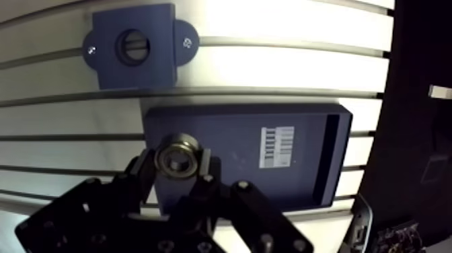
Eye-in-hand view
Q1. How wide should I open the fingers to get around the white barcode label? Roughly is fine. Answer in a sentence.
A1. To grasp the white barcode label, the gripper must open about 4 centimeters.

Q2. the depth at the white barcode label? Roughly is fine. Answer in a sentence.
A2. From the look of it, the white barcode label is 27 centimeters from the camera.

